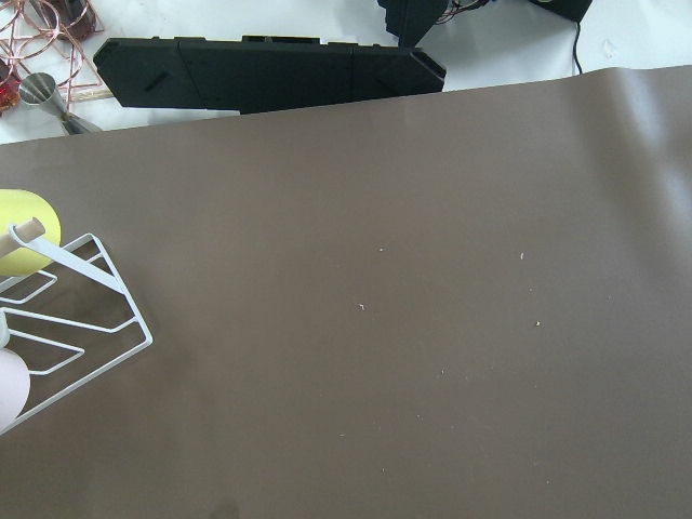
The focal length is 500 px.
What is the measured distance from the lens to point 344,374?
0.49m

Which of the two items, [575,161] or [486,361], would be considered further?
[575,161]

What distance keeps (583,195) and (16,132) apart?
2.310ft

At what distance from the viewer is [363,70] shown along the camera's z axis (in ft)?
1.83

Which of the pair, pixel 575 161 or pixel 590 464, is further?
pixel 575 161

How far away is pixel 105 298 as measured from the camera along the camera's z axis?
1.652 ft

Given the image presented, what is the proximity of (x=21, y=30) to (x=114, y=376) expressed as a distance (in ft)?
1.70

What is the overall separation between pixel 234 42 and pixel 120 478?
445 mm

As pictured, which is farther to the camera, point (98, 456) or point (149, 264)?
point (149, 264)

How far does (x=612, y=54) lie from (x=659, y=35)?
81mm

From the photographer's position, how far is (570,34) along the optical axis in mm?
723

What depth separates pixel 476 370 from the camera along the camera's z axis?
49.4cm

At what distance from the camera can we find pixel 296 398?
483 mm

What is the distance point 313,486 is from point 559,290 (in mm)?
311

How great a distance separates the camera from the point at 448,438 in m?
0.48

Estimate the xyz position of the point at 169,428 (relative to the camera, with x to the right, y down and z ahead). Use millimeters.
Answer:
(-167, 157, 473)

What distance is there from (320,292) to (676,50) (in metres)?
0.64

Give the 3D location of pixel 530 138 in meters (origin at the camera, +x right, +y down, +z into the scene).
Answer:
(0.206, -0.138, 0.563)

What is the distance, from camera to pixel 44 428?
1.544 ft

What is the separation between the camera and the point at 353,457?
47.0cm

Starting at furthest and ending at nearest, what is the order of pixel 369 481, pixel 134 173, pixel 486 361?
1. pixel 134 173
2. pixel 486 361
3. pixel 369 481

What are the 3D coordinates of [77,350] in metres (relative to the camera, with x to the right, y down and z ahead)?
(-0.254, 0.084, 0.475)

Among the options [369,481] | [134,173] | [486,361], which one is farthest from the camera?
[134,173]
